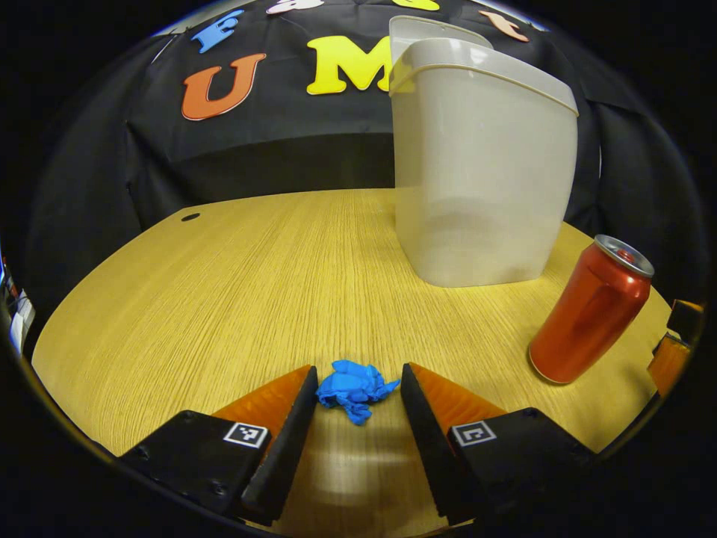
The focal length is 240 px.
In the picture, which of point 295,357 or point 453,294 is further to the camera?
point 453,294

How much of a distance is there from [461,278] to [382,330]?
0.355 feet

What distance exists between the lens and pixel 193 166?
0.527m

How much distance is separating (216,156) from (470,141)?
2.210 feet

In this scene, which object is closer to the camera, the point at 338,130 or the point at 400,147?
the point at 400,147

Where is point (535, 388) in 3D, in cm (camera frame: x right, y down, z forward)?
(13.1, 9.9, 11.8)

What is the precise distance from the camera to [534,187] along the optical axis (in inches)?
6.72

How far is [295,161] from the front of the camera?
571 millimetres

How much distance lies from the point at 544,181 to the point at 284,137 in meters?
0.608

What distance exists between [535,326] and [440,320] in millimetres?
98

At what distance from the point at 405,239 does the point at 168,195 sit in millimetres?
770

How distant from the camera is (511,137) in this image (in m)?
0.143

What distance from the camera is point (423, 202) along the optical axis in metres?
0.205

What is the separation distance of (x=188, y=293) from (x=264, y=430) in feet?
0.748

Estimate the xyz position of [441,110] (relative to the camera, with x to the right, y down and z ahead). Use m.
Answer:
(0.066, -0.145, 0.143)

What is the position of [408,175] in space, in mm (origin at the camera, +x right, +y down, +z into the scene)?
(53, -114, 233)

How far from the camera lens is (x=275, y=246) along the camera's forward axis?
0.320 m

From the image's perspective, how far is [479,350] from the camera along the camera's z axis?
0.524 feet

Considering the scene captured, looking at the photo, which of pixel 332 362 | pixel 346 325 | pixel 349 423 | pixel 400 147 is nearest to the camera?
pixel 349 423

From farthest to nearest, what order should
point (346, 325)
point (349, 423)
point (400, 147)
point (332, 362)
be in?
point (400, 147)
point (346, 325)
point (332, 362)
point (349, 423)

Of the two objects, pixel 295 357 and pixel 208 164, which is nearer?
pixel 295 357

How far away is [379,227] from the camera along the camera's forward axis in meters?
0.376

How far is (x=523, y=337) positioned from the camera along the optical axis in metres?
0.165
